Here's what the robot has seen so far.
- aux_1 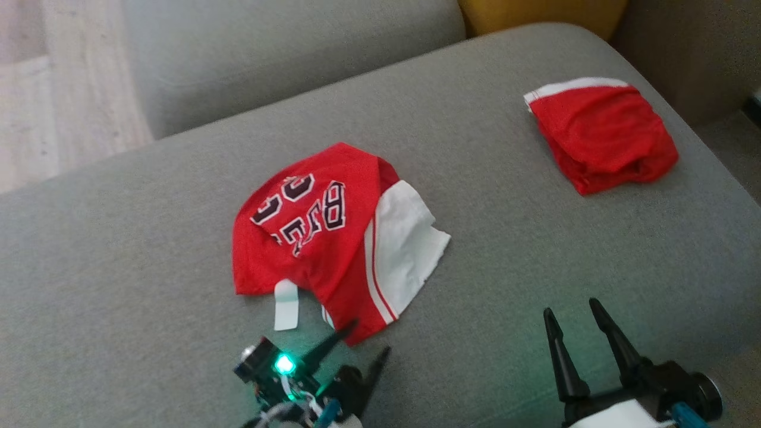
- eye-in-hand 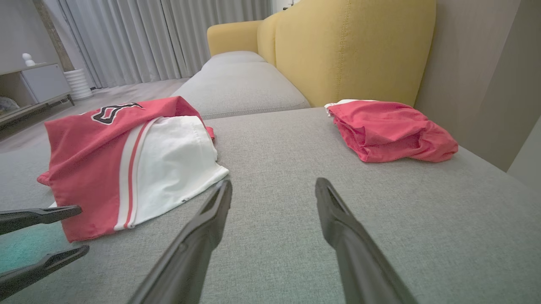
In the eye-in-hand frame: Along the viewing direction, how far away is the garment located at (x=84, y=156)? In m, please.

0.21 metres from the camera.

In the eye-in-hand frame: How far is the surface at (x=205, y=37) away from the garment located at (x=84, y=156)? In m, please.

3.67 metres

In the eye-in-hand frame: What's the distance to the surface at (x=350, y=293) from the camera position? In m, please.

0.07 metres, roughly.

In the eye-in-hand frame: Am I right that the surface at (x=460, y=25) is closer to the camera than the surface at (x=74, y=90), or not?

Yes

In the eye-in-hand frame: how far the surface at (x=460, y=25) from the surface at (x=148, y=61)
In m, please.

Around 3.84 metres, point to point.

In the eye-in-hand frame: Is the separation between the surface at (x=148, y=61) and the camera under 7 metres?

Yes

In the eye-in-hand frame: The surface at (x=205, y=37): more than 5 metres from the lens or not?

No

